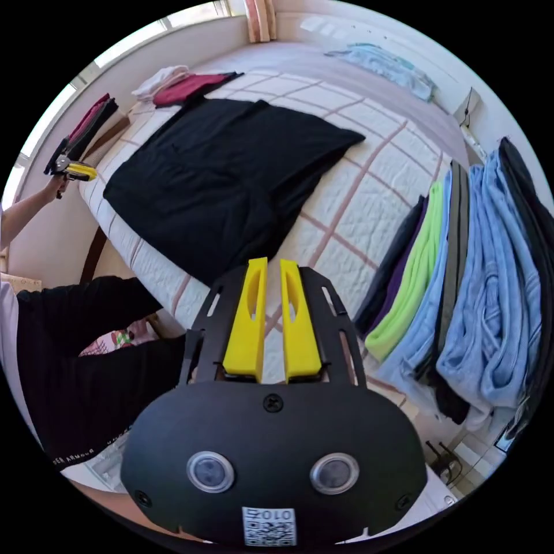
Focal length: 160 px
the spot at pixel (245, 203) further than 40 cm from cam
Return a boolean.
False
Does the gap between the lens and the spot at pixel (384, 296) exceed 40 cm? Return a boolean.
False
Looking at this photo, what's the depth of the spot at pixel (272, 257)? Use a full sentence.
The spot at pixel (272, 257) appears at a camera distance of 26.4 cm.
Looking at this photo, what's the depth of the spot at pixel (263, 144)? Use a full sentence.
In this image, the depth of the spot at pixel (263, 144) is roughly 26.9 cm.
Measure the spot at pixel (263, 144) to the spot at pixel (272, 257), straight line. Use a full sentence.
The distance from the spot at pixel (263, 144) to the spot at pixel (272, 257) is 25.6 cm.
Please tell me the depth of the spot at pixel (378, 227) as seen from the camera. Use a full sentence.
Along the camera's viewing axis, the spot at pixel (378, 227) is 25.8 cm out.
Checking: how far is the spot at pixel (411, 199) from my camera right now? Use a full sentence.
The z-distance from the camera to the spot at pixel (411, 199) is 25.2 cm.
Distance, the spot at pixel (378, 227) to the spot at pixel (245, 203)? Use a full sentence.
Measured in 3D, the distance from the spot at pixel (378, 227) to the spot at pixel (245, 203) is 24.7 cm.
